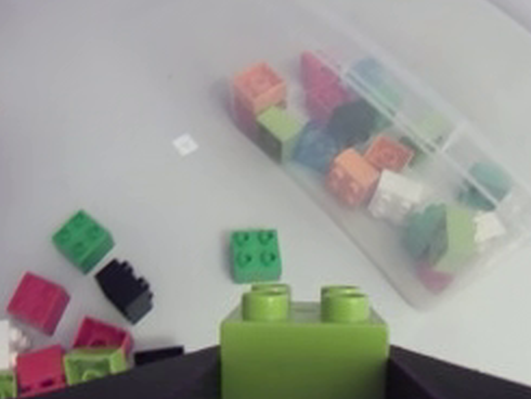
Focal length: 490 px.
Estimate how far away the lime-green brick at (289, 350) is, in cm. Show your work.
Physical span ≈ 3.7 cm
Edge pixels: (219, 348), (388, 355)
Span in pixels = √((388 − 219)² + (355 − 348)²) = 169 px
Distance = focal length × physical span ÷ span in pixels = 490 × 3.7 ÷ 169 = 10.7 cm
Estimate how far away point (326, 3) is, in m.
0.39
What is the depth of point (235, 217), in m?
0.36
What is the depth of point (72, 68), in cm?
41.7
